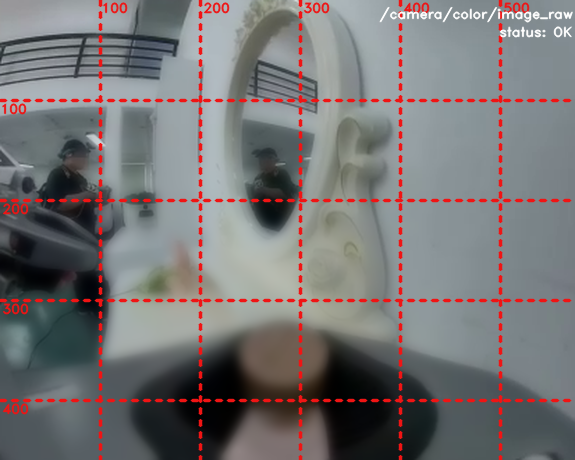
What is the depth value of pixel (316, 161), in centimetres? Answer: 31.9 cm
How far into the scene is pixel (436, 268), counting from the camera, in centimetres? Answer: 23.0 cm
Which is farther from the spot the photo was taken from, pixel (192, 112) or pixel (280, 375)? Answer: pixel (192, 112)
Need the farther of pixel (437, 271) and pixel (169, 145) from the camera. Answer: pixel (169, 145)
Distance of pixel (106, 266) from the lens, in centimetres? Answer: 94.1 cm
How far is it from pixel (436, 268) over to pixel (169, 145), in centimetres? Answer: 129.7 cm
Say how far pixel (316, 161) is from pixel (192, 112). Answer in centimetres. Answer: 114.1 cm
